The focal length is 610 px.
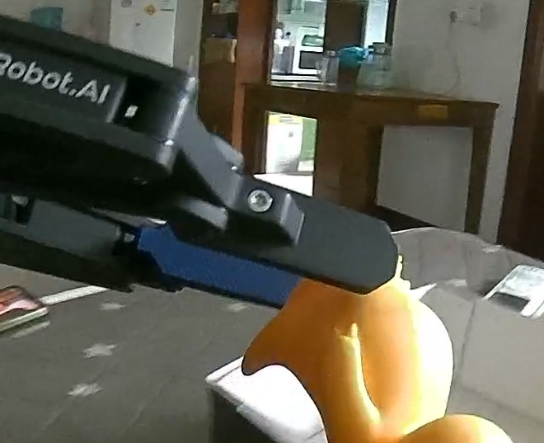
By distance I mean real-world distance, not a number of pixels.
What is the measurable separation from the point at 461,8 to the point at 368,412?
2.813 meters

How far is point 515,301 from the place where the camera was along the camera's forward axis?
20.41 inches

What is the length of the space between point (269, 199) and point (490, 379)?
0.293 m

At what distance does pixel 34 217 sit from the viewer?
170 millimetres

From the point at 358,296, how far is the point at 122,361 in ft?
1.067

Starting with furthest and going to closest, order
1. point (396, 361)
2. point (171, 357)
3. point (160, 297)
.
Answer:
point (160, 297) → point (171, 357) → point (396, 361)

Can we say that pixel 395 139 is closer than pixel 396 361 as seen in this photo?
No

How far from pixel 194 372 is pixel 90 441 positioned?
0.339 feet

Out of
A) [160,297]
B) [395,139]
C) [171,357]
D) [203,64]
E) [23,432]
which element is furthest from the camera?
[203,64]

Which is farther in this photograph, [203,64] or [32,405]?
[203,64]

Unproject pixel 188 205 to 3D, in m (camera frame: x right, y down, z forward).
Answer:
(-0.018, -0.004, 0.129)

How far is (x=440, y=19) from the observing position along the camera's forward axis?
272.4cm

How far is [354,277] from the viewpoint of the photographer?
146 millimetres

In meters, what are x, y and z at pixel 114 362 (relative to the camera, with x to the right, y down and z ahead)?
(-0.120, 0.099, 0.440)

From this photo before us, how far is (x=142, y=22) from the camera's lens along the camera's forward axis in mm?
4156

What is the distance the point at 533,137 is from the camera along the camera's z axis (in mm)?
2407

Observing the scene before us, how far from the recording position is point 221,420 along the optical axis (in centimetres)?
26.9

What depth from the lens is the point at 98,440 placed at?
34.2 cm

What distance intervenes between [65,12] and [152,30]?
27.79 inches

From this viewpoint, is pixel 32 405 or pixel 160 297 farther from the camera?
pixel 160 297

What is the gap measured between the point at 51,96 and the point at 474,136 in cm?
261.8

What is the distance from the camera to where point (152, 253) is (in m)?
0.182

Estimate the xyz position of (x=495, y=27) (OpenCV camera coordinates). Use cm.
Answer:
(91.4, -87.7, 246.6)
